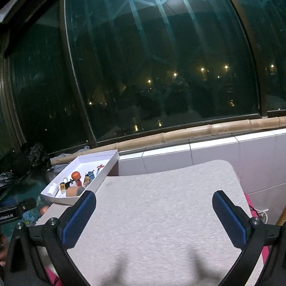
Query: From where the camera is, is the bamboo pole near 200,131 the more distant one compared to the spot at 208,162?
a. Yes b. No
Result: a
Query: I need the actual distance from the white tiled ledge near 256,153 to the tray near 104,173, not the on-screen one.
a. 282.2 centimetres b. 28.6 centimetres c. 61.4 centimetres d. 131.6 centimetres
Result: c
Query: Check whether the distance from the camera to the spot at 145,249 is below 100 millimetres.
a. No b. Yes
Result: a
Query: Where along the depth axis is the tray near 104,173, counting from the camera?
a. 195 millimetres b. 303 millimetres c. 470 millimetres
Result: c
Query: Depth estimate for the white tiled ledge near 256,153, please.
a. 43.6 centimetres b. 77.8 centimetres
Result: a
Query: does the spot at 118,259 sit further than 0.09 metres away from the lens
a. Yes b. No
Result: a
